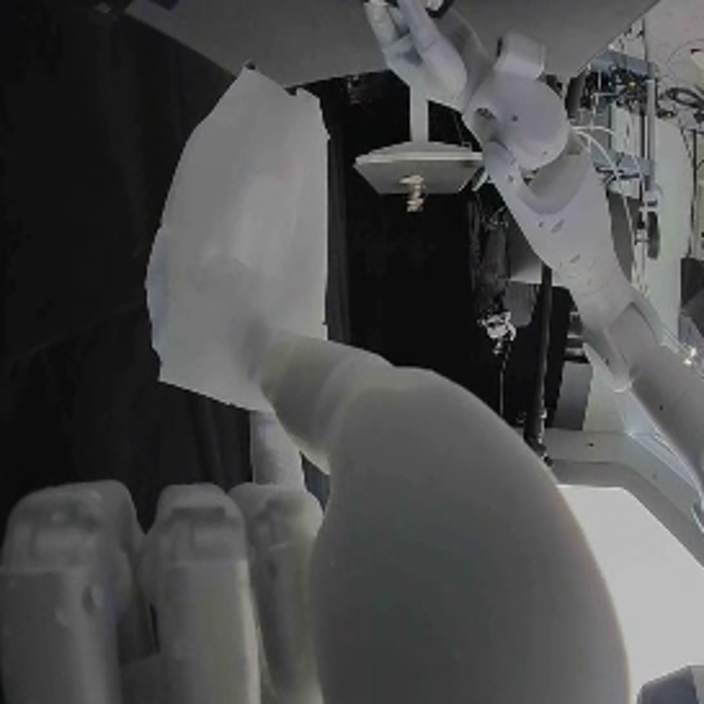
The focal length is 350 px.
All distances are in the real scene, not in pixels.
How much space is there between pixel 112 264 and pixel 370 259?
7.361ft

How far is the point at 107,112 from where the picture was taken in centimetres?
59.9

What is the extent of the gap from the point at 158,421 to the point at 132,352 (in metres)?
0.160

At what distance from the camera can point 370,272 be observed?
277.1 cm

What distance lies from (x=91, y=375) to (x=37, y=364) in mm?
126

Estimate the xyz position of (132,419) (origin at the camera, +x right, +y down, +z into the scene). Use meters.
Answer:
(-0.493, 0.100, 0.682)

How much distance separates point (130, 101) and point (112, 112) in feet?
0.226

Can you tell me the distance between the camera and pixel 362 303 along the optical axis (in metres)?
2.842

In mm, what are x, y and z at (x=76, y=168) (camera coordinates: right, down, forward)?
(-519, -317, 532)

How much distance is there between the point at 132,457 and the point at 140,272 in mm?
342

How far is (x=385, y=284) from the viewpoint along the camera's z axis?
2779 mm

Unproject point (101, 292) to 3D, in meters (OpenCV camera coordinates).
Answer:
(-0.504, -0.123, 0.608)

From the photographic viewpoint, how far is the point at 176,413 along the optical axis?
843 millimetres

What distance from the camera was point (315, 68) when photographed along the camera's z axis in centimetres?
55.4

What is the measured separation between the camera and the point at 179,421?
33.48 inches

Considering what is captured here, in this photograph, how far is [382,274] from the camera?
2758 millimetres

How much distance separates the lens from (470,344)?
108.10 inches
